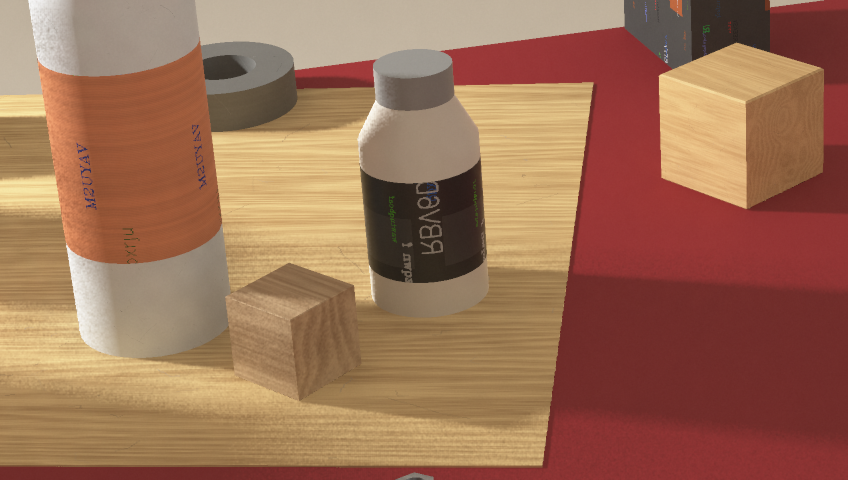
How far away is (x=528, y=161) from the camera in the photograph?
99.2 cm

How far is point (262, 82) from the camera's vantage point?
1.049 meters

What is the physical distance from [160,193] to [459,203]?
0.371 ft

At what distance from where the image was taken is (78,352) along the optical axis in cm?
86.0

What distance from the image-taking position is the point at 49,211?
3.217ft

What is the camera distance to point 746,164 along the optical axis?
0.924m

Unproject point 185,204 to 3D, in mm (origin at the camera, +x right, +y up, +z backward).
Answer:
(-89, 13, -833)

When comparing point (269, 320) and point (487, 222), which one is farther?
point (487, 222)

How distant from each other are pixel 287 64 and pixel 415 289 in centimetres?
23.9

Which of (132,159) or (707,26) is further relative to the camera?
(707,26)

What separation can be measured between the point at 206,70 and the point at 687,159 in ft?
0.851

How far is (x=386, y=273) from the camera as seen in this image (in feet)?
2.835

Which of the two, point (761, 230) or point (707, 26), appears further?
point (707, 26)

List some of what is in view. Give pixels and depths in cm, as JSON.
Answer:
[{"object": "block", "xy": [741, 124], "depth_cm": 91.8}]

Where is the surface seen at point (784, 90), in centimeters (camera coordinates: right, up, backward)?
(14.9, 6.2, -92.6)

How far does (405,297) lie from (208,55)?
267 millimetres

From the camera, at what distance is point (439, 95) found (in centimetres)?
83.8

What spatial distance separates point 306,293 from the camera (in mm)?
817
